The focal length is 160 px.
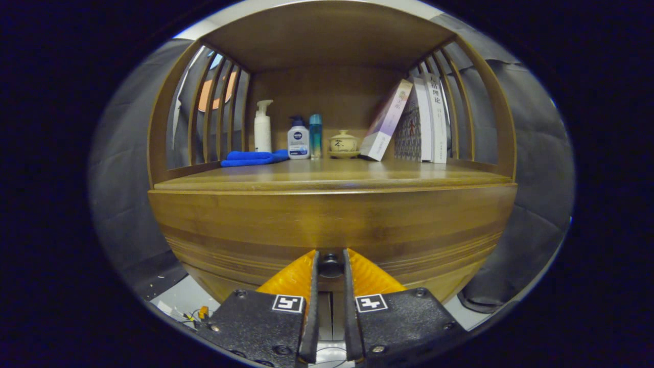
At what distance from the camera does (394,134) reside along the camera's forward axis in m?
0.451

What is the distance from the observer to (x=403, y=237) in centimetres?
13.5

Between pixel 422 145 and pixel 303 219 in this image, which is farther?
pixel 422 145

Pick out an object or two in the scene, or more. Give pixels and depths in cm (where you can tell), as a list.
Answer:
- worktop (332,178)
- small white bottle (298,138): 41.9 cm
- lidded tea bowl (344,142): 38.8 cm
- folded blue cloth (250,158): 33.3 cm
- white pump bottle (263,128): 37.7 cm
- wooden drawer (327,225): 13.1 cm

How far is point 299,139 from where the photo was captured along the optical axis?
16.53 inches

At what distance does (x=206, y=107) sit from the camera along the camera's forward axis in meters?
0.238

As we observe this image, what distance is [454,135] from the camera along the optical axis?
25.8 centimetres

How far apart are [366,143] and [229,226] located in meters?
0.363

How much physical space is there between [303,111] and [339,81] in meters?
0.164

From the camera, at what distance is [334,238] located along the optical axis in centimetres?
13.5

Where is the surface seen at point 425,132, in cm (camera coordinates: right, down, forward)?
(20.6, -13.7, 29.7)

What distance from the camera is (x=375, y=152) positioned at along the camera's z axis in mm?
323

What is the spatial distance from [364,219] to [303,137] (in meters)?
0.357

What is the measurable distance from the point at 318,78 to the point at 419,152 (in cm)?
39.1

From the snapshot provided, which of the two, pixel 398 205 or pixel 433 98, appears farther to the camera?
pixel 433 98

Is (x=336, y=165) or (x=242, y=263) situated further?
(x=336, y=165)

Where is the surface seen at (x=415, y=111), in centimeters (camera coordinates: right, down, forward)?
(19.1, -19.6, 30.1)

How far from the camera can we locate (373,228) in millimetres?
132
